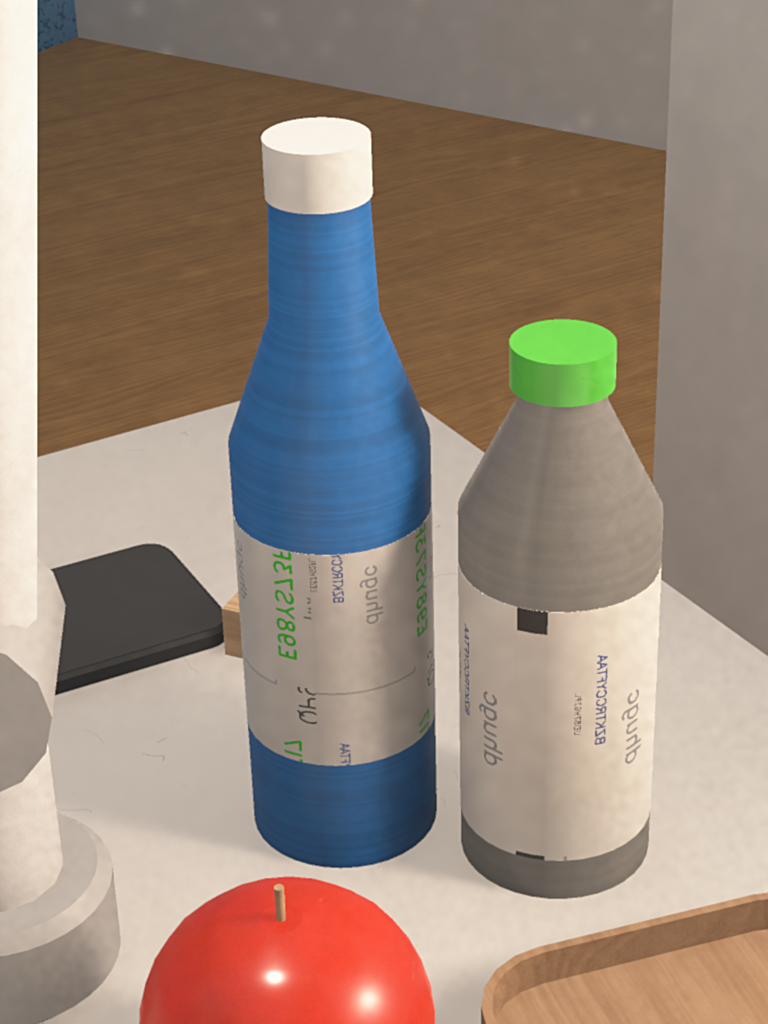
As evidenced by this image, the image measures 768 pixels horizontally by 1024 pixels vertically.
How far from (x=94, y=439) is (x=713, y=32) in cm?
186.0

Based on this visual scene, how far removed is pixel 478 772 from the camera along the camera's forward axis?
64.3 cm

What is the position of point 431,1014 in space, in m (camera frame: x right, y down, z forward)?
(0.012, 0.130, 0.547)

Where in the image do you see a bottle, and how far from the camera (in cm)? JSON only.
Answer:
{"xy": [558, 628], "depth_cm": 60.2}

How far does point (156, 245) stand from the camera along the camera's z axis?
333.8 cm

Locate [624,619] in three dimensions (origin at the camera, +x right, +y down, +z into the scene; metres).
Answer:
(0.069, 0.031, 0.607)

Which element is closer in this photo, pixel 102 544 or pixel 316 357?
pixel 316 357

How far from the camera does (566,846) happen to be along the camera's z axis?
2.101 ft

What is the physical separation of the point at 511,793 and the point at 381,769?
0.139 feet

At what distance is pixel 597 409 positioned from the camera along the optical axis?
23.26 inches

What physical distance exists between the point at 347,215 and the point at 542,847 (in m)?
0.203

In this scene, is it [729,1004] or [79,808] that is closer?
[729,1004]

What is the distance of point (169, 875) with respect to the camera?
66.6 centimetres

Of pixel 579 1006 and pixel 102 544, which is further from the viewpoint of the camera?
pixel 102 544

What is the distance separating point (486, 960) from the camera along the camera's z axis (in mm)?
627

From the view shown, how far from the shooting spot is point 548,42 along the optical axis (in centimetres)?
369.7

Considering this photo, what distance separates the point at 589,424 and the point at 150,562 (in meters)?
0.275

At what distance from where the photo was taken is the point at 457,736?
2.384 feet
